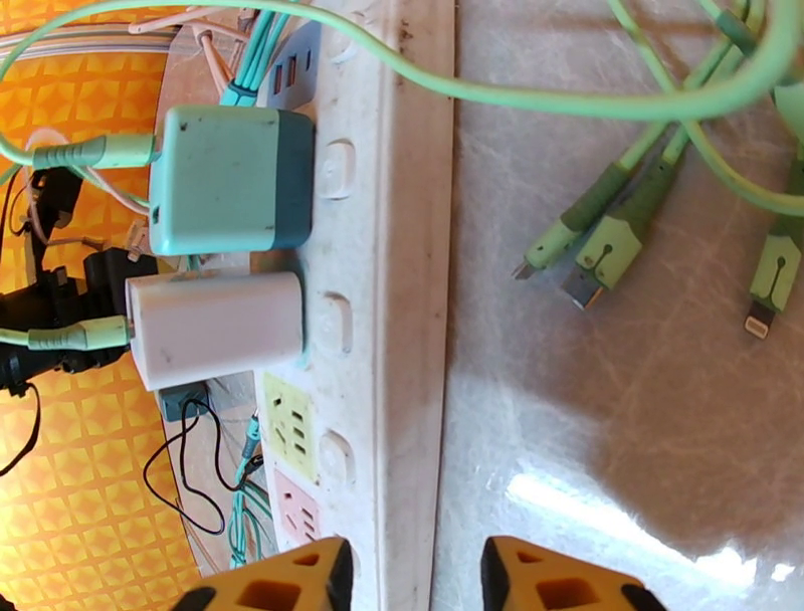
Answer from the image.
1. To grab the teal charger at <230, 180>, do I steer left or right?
left
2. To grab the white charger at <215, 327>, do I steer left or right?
left
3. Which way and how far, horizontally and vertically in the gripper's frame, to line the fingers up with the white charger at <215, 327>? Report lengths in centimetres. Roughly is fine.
left by 6, up by 4
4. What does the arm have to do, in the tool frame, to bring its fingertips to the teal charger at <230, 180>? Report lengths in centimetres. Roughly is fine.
left by 5, up by 7, forward by 5
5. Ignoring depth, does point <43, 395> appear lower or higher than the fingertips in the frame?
Higher.
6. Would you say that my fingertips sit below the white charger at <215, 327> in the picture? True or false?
True.
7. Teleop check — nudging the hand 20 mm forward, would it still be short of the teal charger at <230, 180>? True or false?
True.
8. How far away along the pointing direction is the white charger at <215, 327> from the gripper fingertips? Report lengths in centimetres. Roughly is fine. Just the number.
4
